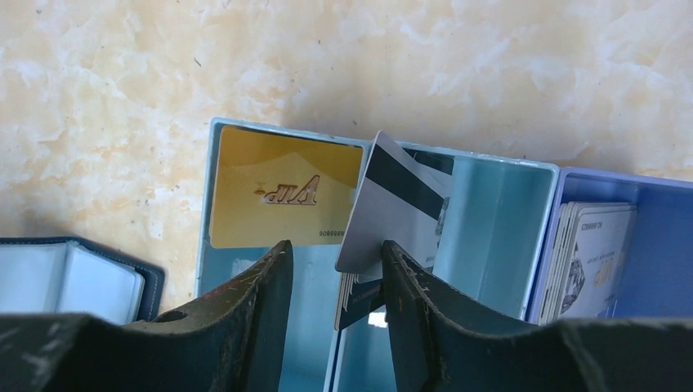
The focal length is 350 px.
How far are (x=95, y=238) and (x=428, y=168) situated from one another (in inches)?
10.01

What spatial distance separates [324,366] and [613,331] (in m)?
0.24

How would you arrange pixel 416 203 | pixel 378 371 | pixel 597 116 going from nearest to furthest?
pixel 416 203, pixel 597 116, pixel 378 371

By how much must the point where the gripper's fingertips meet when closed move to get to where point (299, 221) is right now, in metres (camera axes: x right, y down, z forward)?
(-0.019, -0.009, 0.022)

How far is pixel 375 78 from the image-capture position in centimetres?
21.4

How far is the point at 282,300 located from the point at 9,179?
0.969ft

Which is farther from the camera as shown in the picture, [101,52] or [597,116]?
[101,52]

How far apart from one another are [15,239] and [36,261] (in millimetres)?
24

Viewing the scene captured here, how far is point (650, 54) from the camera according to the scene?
0.614ft

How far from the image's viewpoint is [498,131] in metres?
0.20

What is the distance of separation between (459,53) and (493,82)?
26 millimetres

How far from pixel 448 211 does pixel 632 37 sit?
0.14m

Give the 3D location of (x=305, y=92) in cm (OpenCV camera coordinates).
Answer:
(-2.6, -6.7, 22.3)

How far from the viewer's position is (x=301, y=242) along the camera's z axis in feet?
0.58

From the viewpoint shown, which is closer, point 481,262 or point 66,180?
point 481,262

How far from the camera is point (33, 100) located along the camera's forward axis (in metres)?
0.26

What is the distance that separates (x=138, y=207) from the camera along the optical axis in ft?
0.83

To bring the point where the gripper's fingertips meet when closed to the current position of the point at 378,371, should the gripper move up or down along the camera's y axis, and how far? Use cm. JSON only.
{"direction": "down", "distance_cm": 9.5}

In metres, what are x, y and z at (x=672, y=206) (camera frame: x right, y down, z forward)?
(0.154, 0.004, 0.165)

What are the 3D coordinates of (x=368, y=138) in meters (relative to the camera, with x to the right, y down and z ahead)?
(0.014, -0.037, 0.219)

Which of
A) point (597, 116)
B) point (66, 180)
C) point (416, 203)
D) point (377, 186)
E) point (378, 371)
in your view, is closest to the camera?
point (377, 186)

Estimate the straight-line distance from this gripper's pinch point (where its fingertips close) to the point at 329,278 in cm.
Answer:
9.0

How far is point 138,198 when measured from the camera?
253mm

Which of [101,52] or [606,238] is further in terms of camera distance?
[101,52]

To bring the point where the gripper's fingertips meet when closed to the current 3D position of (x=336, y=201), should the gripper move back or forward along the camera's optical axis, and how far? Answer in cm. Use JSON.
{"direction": "forward", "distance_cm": 2.8}

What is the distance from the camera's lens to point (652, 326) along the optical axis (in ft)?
0.11

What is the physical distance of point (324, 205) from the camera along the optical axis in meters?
0.17
